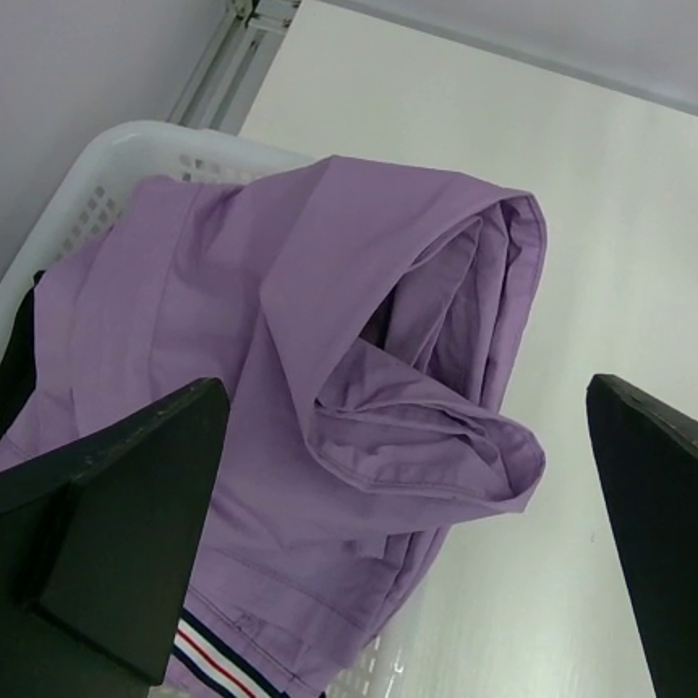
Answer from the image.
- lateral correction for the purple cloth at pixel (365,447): left
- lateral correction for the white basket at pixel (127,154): left
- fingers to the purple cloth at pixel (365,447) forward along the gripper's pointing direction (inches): 1.9
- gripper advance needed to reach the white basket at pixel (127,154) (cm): 26.1
